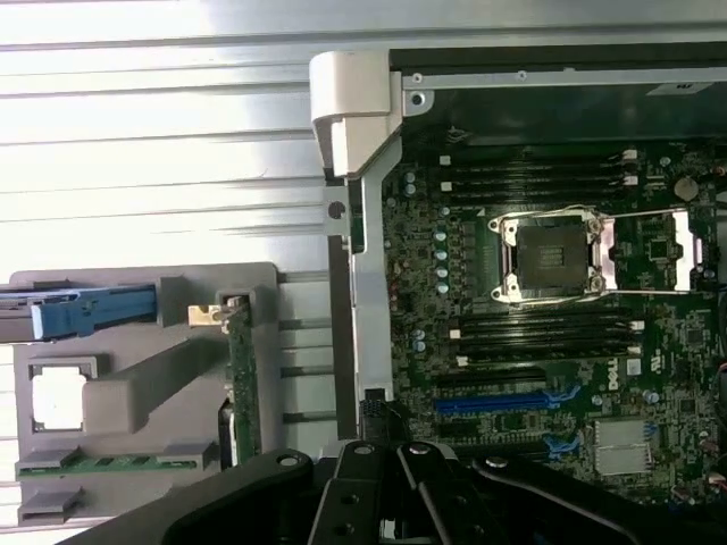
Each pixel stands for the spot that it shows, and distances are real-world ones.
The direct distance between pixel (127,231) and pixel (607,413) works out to 42.9 cm.
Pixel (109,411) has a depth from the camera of 23.0 cm.
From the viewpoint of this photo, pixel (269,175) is 37.4 cm away.
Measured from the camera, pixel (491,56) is 20.7 cm away.
